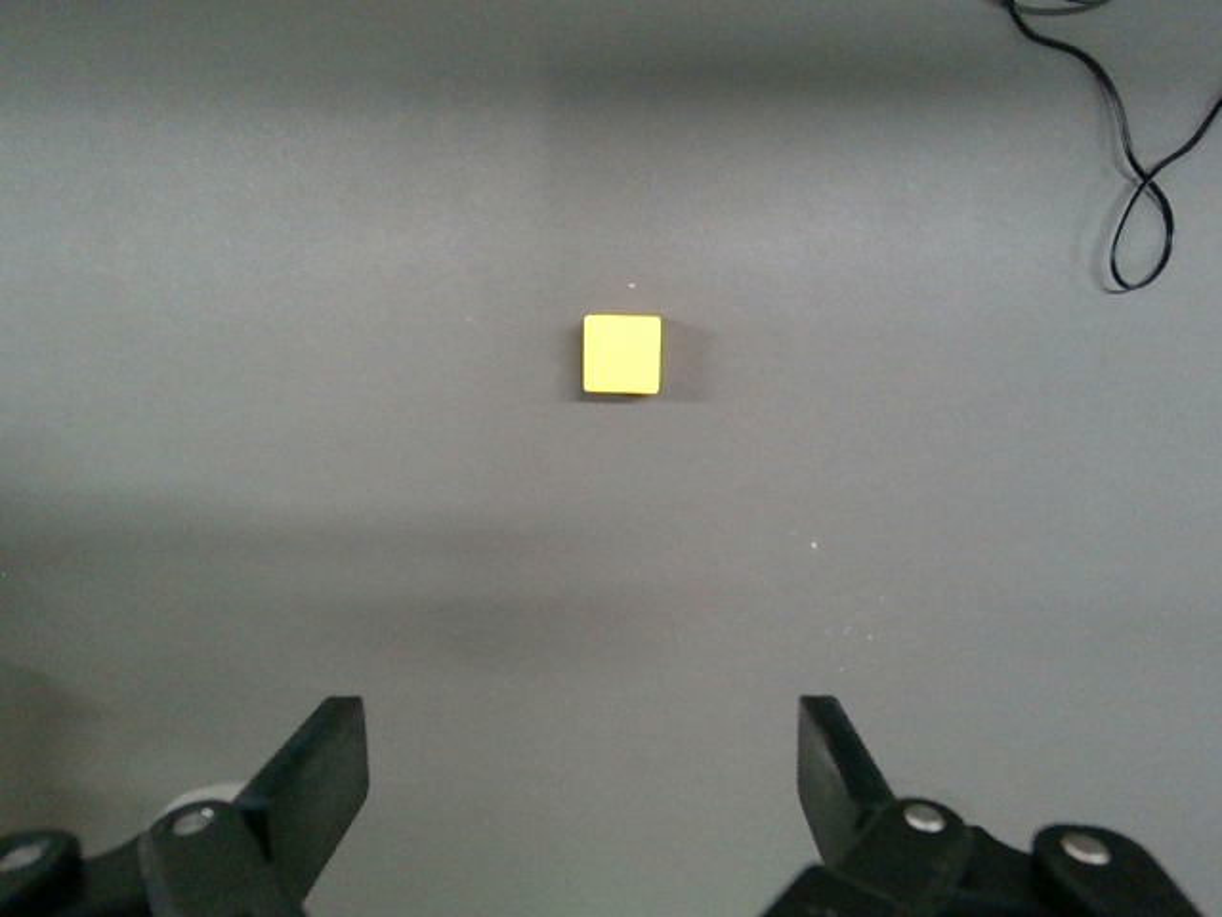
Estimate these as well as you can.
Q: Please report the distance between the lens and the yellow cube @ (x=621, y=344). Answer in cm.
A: Maybe 48.6 cm.
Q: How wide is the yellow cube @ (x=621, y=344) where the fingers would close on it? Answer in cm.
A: Around 5.0 cm, I'd say.
